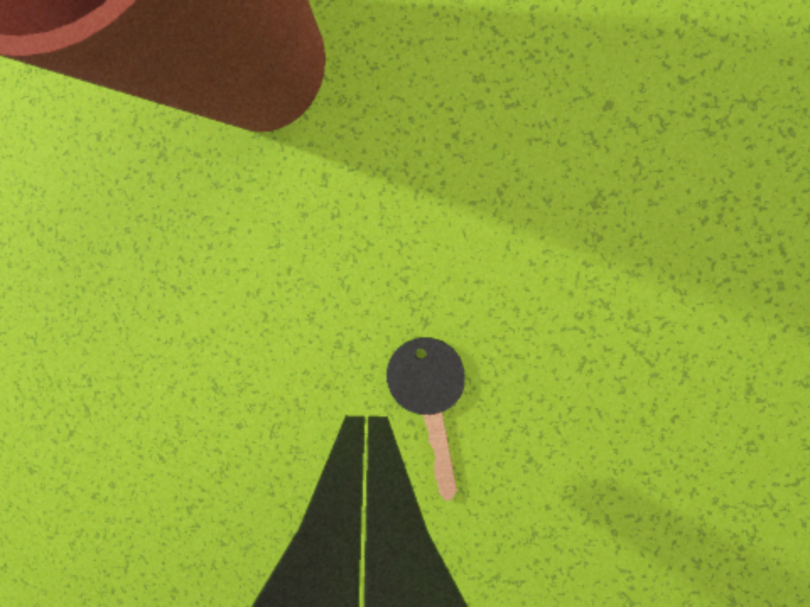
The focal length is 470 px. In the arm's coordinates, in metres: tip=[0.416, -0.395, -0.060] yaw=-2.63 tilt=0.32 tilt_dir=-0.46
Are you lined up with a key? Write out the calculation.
Key: pixel (429, 395)
Where the gripper would land: (384, 391)
Offset right in the picture ≈ 0.016 m
Offset up in the picture ≈ 0.000 m
Picture right, in the arm's axes = (cos(yaw), sin(yaw)) = (cos(-2.63), sin(-2.63)) = (-0.872, -0.490)
Picture up, in the arm's axes = (-sin(yaw), cos(yaw)) = (0.490, -0.872)
Move = offset right × picture right + offset up × picture up = 0.016 × (-0.872, -0.490) + 0.000 × (0.490, -0.872) = (-0.014, -0.008) m
Target = tip + move = (0.416, -0.395) + (-0.014, -0.008) = (0.402, -0.403) m
Length of the move = √((-0.014)² + (-0.008)²) = 0.016 m
Lined up (within 0.02 m)? 0.016 < 0.02, so yes
